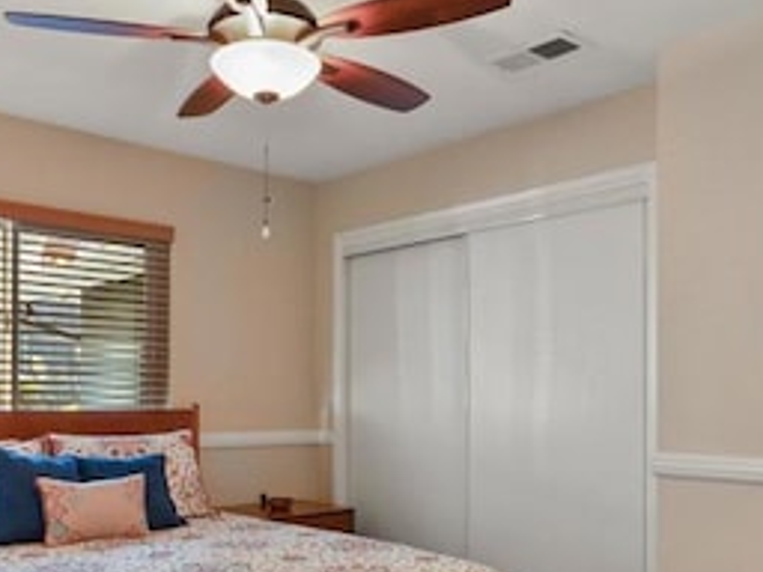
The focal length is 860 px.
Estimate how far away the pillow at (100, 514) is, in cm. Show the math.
Edges: (42, 512), (146, 504)
Actual size ≈ 37.4 cm
Size in the image = √((146 − 42)² + (512 − 504)²) = 104 px
Distance from the camera = focal length × actual size / size in the image = 860 × 37.4 / 104 = 309.3 cm
